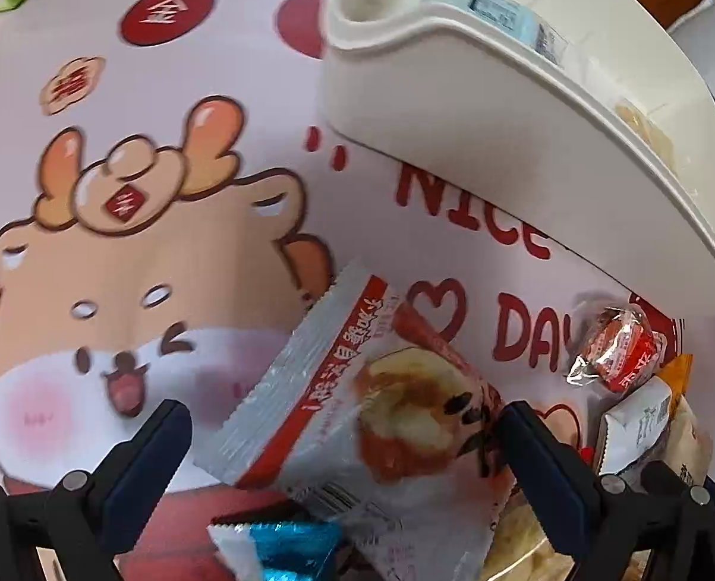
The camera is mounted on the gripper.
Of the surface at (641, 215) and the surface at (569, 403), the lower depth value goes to the surface at (641, 215).
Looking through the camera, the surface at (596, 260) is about 17.6 centimeters away.
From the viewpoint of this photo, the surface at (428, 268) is 15.3 centimeters away.
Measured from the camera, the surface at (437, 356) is 10.8 centimeters away.
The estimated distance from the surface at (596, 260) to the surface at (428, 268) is 10.9 centimeters.
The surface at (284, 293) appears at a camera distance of 13.5 centimeters.
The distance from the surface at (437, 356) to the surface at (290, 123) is 11.4 centimeters.
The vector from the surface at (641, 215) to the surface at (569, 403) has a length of 10.4 centimeters.
